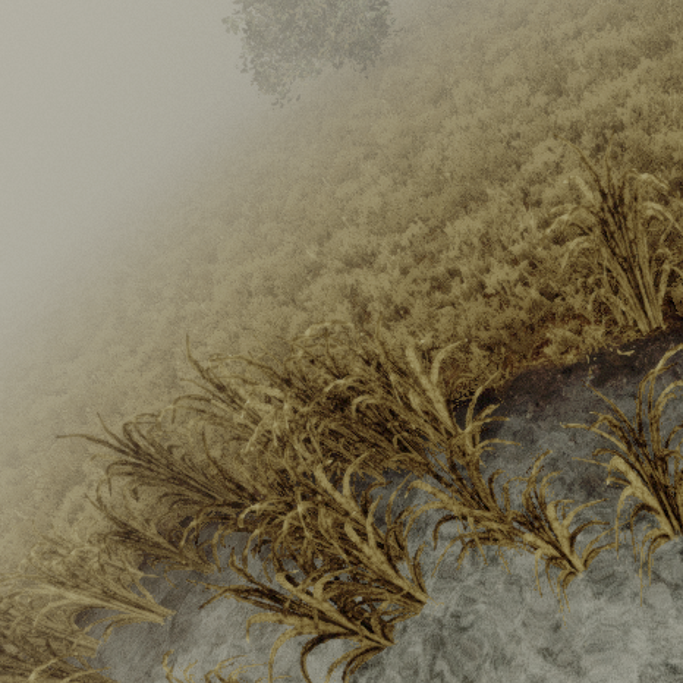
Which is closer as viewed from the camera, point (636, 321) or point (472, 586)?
point (472, 586)

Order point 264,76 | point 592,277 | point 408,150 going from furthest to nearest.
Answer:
point 264,76, point 408,150, point 592,277

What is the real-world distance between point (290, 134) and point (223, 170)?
595 centimetres

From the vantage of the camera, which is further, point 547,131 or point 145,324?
point 145,324

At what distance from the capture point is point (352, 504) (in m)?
3.42

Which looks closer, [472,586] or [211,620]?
[472,586]

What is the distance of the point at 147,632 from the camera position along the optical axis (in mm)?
5348

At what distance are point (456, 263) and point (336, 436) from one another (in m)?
2.89

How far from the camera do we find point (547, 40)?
9.48 m

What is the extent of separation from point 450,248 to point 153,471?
13.9 ft

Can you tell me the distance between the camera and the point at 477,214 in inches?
251

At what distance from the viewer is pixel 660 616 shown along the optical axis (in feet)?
8.95

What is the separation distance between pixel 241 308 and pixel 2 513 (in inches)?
230

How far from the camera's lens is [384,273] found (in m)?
6.89

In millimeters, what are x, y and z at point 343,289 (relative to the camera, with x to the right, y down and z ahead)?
(61, -761, 6877)

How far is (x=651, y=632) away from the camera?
2.71m

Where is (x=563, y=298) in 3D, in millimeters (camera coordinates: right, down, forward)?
(2355, -458, 4755)

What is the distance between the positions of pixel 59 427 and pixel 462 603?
1040 centimetres

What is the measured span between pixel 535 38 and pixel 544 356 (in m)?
8.02

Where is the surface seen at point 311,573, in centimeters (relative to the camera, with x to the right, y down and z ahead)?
(-17, 139, 284)

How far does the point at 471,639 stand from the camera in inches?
130

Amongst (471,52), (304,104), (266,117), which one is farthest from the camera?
(266,117)

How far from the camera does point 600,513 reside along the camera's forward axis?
129 inches
